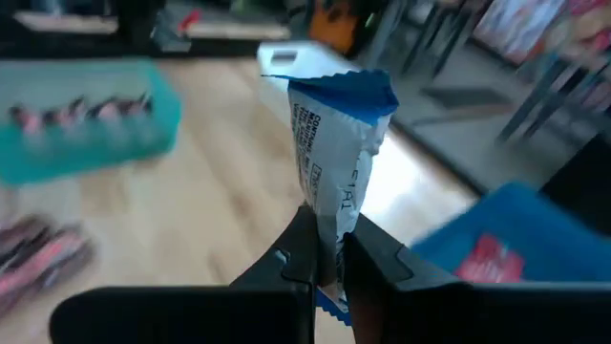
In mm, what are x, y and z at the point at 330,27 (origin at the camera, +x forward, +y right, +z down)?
(3063, 264, -1411)

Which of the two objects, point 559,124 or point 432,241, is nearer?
point 432,241

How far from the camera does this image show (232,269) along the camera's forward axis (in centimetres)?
29.0

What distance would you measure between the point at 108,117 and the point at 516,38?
16.021 feet

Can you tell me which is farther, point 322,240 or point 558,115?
point 558,115

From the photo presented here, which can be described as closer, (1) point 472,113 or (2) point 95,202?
(2) point 95,202

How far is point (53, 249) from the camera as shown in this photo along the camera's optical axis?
9.54 inches

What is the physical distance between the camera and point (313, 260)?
68 millimetres

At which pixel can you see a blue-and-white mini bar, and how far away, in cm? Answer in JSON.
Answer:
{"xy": [336, 167], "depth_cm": 7.8}

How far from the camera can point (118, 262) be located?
0.268 meters

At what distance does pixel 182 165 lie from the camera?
37.5 cm

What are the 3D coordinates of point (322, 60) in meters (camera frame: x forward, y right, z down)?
(0.570, 0.033, -0.201)

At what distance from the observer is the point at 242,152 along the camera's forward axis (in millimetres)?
421

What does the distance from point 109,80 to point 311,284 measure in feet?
1.425

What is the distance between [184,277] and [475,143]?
108.35 inches

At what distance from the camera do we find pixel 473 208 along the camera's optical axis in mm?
350

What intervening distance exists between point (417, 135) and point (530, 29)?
4.458 meters

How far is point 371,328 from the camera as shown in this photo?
2.74 inches
